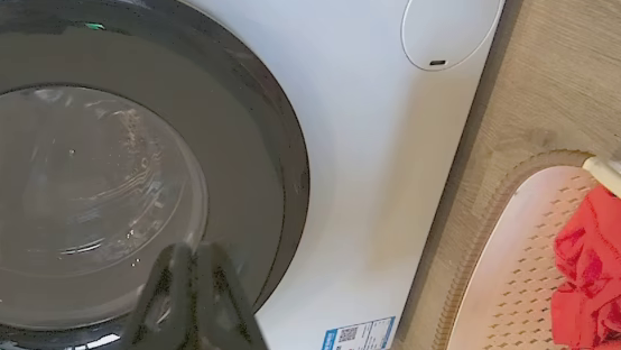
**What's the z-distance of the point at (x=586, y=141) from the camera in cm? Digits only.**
58

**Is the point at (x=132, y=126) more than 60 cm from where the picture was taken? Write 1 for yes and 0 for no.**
0

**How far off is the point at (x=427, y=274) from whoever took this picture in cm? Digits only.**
81

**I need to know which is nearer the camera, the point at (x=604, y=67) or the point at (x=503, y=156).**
point at (x=604, y=67)

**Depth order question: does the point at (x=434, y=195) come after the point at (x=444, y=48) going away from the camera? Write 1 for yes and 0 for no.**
1

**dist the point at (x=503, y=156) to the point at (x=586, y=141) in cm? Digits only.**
10

